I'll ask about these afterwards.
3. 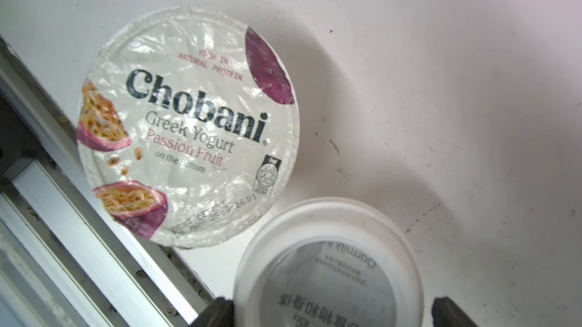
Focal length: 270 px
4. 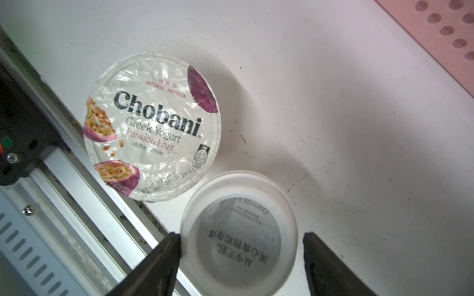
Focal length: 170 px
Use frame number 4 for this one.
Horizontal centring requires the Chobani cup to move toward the right.
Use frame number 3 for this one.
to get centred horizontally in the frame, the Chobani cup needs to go right.
